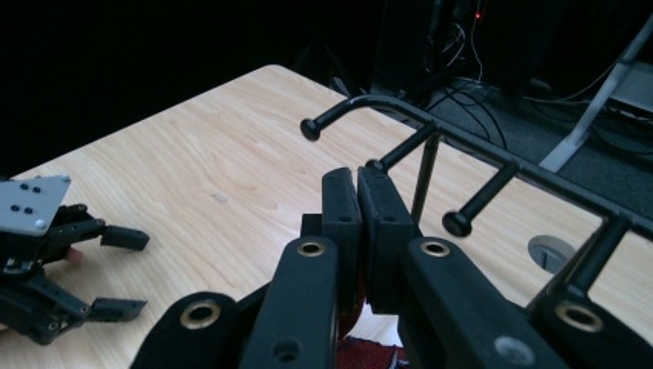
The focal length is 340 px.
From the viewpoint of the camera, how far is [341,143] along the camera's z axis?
0.471m

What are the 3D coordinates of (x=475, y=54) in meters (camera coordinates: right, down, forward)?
(0.754, -0.656, 1.682)

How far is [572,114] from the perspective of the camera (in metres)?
1.584

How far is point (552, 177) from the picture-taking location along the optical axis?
0.483 ft

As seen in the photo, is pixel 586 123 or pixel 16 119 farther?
pixel 586 123

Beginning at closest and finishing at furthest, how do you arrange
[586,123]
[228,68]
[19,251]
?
[19,251]
[228,68]
[586,123]

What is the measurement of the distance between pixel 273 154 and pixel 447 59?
155.2 cm

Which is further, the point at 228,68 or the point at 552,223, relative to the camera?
the point at 228,68

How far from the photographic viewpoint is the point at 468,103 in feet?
5.444

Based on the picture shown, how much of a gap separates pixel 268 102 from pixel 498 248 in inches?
15.66

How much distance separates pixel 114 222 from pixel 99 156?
0.459ft

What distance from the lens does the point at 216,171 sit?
1.430ft

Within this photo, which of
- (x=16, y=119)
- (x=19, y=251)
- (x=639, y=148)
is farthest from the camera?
(x=639, y=148)

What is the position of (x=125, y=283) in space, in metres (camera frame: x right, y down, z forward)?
(-0.197, 0.098, 0.326)

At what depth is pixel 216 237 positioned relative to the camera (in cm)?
36.2

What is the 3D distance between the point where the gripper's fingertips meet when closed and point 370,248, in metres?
0.034

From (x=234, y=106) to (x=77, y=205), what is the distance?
11.16 inches

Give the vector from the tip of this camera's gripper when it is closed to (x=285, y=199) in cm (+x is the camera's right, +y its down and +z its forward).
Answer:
(-5.7, 1.1, 28.7)

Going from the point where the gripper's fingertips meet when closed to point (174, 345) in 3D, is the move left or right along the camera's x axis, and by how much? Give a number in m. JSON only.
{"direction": "left", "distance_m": 0.032}

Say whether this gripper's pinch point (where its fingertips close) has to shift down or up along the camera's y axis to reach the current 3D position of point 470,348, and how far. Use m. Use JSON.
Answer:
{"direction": "down", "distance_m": 0.017}

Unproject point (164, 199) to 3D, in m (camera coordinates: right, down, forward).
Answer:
(-0.196, 0.018, 0.405)

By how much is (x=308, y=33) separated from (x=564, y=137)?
3.994 ft

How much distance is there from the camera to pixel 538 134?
1.481 metres

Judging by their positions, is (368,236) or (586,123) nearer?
(368,236)

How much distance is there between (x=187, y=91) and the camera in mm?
1148

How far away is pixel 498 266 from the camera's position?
1.077 ft

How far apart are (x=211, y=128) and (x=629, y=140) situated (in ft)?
5.786
